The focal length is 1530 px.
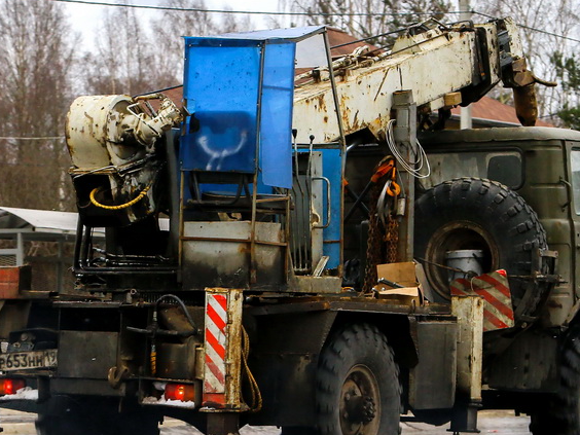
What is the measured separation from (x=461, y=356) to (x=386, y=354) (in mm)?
1139

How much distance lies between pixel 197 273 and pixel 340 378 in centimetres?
117

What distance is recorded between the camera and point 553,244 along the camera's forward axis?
495 inches

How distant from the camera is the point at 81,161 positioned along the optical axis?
34.0 feet

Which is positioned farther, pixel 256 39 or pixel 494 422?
pixel 494 422

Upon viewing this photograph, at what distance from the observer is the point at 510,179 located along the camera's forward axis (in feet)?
42.2

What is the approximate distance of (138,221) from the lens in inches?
406

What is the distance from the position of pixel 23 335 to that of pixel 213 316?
163 cm

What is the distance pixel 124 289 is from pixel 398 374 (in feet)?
6.49

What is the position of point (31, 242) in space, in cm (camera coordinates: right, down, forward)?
(-479, 45, 2846)

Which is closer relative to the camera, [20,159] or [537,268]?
[537,268]

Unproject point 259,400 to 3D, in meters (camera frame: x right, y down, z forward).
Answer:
(-0.19, 1.16, 9.69)

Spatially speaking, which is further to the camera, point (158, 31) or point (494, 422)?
point (158, 31)

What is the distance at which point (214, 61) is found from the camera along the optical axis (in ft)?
33.4

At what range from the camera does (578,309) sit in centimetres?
1242

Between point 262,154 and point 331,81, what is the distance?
1.36 meters

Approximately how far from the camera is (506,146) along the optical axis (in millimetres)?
12919

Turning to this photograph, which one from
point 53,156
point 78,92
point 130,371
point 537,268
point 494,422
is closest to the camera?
point 130,371

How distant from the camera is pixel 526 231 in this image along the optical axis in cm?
1201

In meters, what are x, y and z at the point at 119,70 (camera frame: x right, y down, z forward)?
(-8.68, -7.51, 78.06)

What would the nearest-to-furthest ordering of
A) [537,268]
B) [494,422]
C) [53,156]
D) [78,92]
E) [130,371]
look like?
[130,371]
[537,268]
[494,422]
[53,156]
[78,92]

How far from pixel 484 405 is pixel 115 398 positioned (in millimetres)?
3390

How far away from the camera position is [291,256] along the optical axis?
10272 mm
